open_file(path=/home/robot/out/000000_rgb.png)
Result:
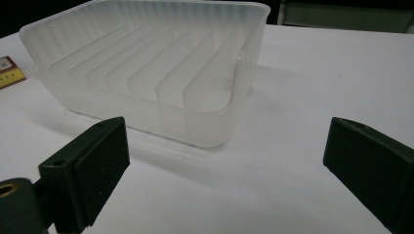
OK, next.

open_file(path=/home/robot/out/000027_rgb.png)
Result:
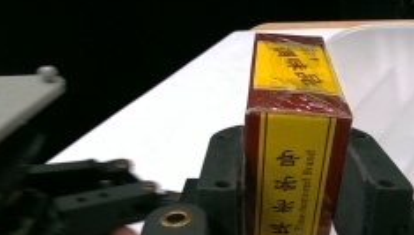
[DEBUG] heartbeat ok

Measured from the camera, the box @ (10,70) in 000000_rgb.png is 307 millimeters away.
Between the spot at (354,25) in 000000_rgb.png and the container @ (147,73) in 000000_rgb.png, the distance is 1719 millimeters.
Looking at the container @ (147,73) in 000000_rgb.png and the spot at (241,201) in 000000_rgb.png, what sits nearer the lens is the spot at (241,201) in 000000_rgb.png.
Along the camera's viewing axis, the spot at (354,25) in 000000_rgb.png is 1427 millimeters out.
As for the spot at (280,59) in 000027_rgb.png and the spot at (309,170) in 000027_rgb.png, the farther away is the spot at (280,59) in 000027_rgb.png.
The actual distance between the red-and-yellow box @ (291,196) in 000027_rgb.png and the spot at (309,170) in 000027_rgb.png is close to 8 millimeters.
